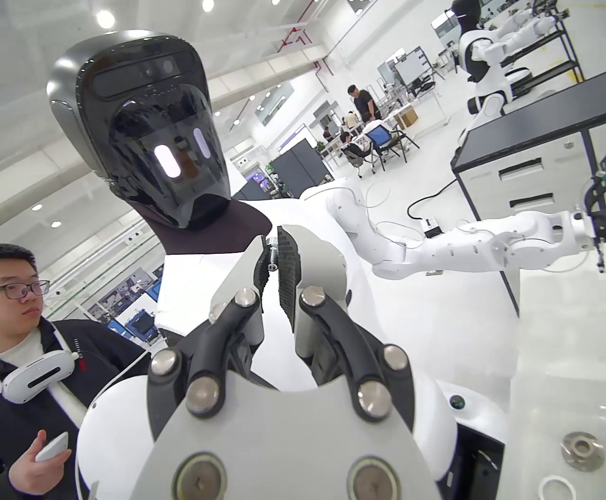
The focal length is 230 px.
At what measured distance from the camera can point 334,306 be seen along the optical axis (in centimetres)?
8.2

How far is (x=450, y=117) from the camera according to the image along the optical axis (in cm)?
352.2

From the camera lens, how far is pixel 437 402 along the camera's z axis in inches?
15.90

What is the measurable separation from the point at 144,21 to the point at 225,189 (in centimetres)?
450.5

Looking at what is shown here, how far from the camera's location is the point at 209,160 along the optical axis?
29.0 centimetres

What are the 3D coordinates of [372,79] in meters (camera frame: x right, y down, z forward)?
(2.170, -4.217, 5.716)

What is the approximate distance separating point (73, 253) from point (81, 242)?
0.40 metres

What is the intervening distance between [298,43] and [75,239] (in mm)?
7362

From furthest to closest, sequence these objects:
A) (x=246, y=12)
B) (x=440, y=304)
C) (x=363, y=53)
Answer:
(x=363, y=53)
(x=246, y=12)
(x=440, y=304)

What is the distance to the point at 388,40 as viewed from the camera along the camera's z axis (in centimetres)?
512.7

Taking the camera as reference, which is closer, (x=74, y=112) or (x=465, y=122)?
(x=74, y=112)

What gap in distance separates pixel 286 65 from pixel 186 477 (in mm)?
7385

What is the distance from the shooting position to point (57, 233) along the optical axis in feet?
14.85

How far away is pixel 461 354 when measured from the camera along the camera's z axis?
3.424ft

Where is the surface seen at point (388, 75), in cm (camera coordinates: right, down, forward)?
(237.5, -397.0, 522.3)

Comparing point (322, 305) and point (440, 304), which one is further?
point (440, 304)

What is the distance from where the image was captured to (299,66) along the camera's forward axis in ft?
19.38
